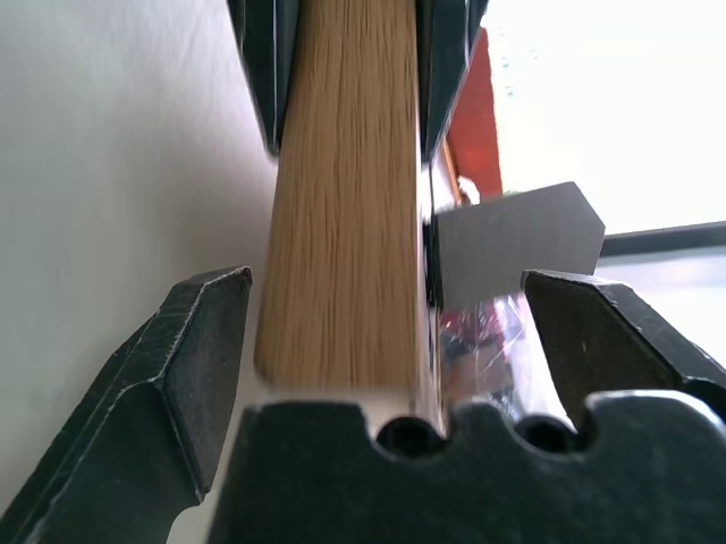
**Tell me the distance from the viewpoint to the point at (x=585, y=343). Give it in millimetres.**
77mm

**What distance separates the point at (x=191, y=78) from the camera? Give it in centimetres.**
14.7cm

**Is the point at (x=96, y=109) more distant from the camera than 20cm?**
No

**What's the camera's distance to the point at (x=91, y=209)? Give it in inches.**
4.2in

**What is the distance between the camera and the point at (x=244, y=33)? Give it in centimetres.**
9.7cm

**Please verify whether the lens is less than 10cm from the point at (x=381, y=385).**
Yes

